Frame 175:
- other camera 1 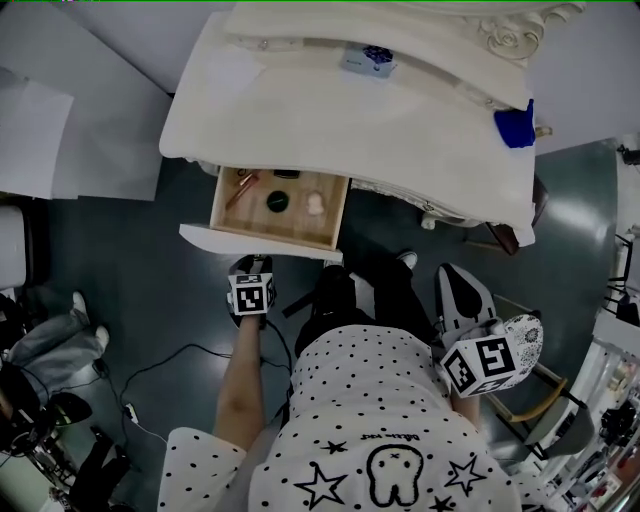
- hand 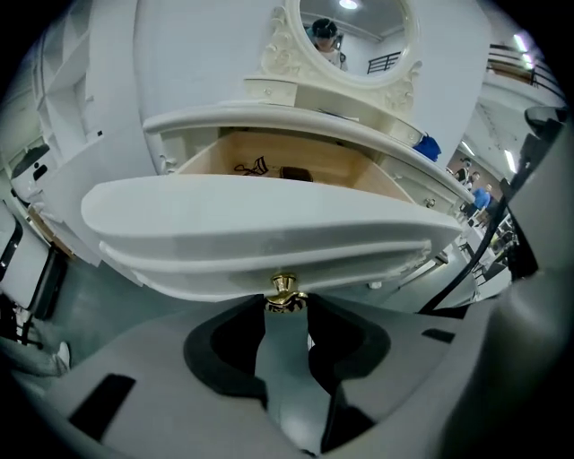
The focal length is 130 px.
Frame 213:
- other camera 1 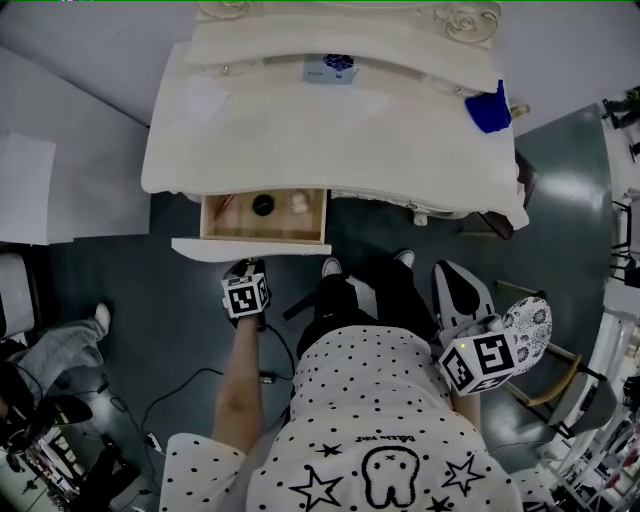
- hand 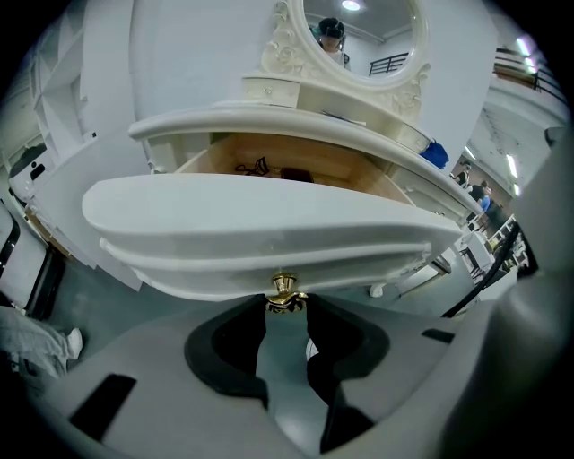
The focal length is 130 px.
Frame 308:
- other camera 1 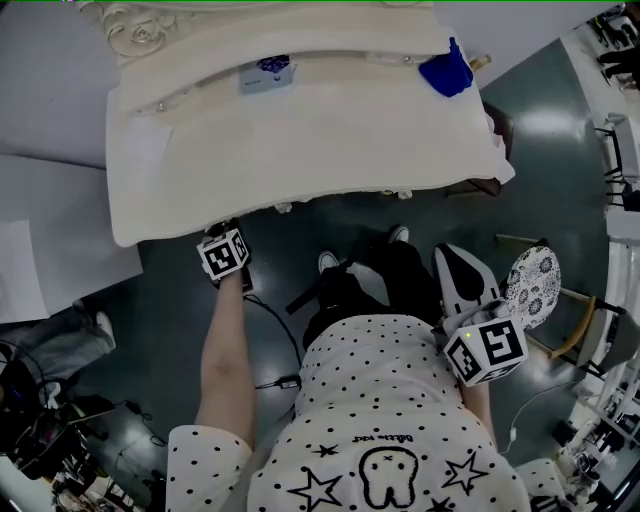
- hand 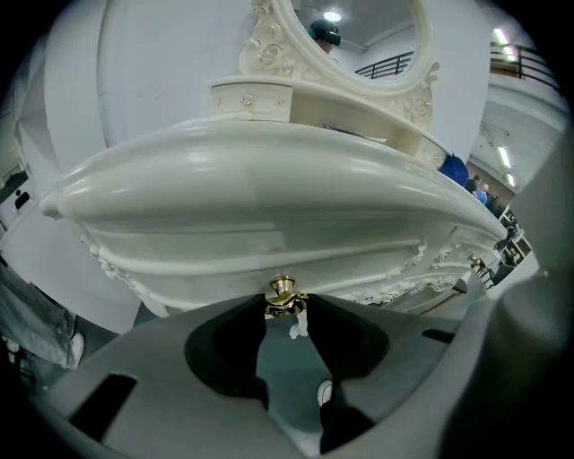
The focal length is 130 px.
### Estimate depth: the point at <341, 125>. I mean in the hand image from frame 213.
14.4 centimetres

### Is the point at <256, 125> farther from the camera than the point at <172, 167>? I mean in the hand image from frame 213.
No

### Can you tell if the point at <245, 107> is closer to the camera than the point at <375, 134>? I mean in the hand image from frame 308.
Yes

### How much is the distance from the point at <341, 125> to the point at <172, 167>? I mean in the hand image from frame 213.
28.5 centimetres

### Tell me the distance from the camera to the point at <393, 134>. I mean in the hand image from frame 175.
38.6 centimetres

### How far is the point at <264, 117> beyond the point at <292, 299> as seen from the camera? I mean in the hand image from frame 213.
3.9 centimetres

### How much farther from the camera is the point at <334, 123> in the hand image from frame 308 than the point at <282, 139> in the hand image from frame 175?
7.9 centimetres

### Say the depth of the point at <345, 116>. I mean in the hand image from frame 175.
44.1 centimetres

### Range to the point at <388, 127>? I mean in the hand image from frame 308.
27.6 centimetres

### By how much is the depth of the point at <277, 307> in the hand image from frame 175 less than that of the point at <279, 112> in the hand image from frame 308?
14.2 centimetres

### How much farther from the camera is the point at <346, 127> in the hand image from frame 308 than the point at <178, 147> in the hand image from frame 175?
13.3 centimetres

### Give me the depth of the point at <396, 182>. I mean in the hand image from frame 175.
26.3 centimetres

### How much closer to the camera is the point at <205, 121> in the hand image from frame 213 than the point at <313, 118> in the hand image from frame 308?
17.3 centimetres

